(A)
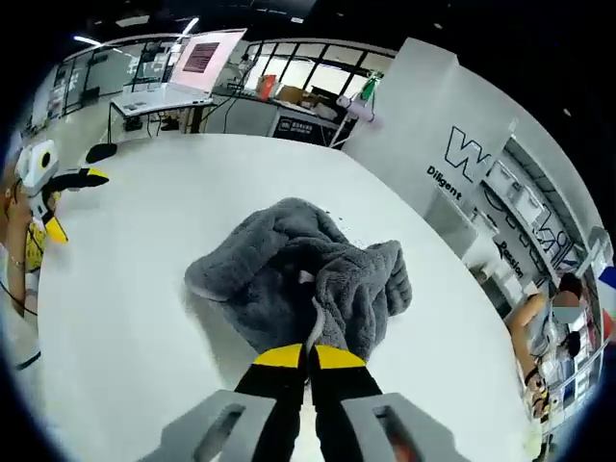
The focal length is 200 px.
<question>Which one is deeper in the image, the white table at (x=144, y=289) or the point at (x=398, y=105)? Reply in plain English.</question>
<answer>Of the point at (x=398, y=105) and the white table at (x=144, y=289), the more distant from the viewpoint is the point at (x=398, y=105).</answer>
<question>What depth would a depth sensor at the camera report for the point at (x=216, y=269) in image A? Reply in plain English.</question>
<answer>From the lens, the point at (x=216, y=269) in image A is about 18.0 cm away.</answer>
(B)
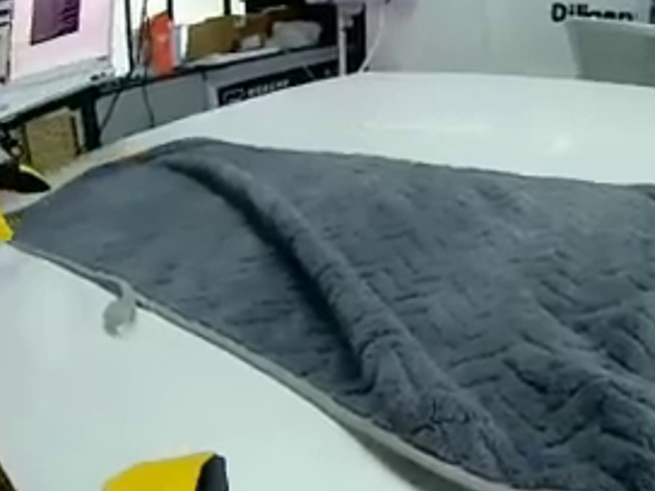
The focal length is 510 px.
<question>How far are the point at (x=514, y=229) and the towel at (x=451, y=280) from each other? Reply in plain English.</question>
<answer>A string stretched from the point at (x=514, y=229) to the towel at (x=451, y=280) would measure 7.7 cm.</answer>
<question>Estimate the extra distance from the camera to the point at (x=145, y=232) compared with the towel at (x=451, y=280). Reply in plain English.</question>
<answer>From the viewpoint, the point at (x=145, y=232) is farther than the towel at (x=451, y=280) by approximately 14.6 cm.</answer>
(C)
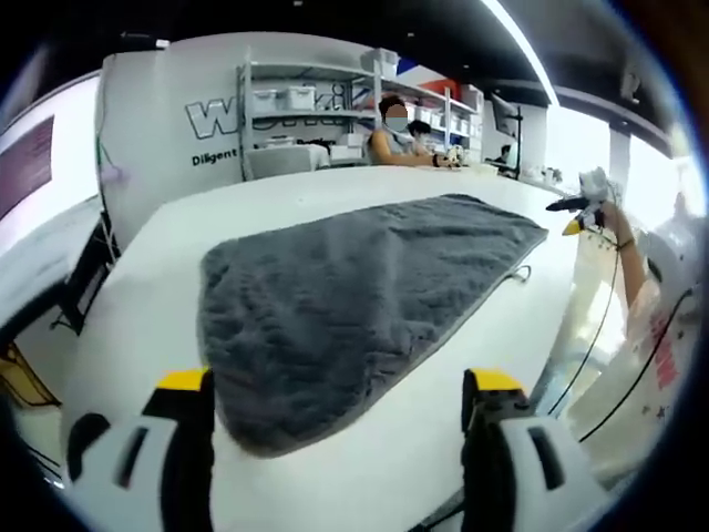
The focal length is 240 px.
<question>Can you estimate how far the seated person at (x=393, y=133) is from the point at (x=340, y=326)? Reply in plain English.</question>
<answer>The direct distance between the point at (x=340, y=326) and the seated person at (x=393, y=133) works out to 186.1 cm.</answer>
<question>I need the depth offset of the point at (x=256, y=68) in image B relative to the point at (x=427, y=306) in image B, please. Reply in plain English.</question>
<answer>The depth of the point at (x=256, y=68) in image B exceeds that of the point at (x=427, y=306) in image B by 223.4 cm.</answer>
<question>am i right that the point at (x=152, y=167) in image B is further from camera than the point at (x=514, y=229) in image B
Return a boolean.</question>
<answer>true</answer>
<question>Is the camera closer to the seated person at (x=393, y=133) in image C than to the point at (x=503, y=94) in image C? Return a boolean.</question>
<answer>true</answer>
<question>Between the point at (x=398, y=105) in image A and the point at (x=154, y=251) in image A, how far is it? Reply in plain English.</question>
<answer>Measured point to point, the point at (x=154, y=251) in image A and the point at (x=398, y=105) in image A are 275.2 cm apart.</answer>
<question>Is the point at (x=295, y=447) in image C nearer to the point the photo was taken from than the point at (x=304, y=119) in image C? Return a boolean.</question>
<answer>true</answer>
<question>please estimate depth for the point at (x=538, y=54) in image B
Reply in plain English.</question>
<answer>Seen from the camera, the point at (x=538, y=54) in image B lies at a depth of 250.4 cm.</answer>
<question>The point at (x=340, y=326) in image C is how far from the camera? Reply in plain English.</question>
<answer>Along the camera's viewing axis, the point at (x=340, y=326) in image C is 18.6 cm out.</answer>
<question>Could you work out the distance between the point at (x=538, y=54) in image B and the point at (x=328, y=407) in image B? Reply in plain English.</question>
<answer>Between the point at (x=538, y=54) in image B and the point at (x=328, y=407) in image B, the distance is 280.1 cm.</answer>
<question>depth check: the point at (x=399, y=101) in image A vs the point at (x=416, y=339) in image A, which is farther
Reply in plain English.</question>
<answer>Between the point at (x=399, y=101) in image A and the point at (x=416, y=339) in image A, the one lying at greater depth is the point at (x=399, y=101) in image A.</answer>
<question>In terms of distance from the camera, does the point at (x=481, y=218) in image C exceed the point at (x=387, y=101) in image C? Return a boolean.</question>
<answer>false</answer>
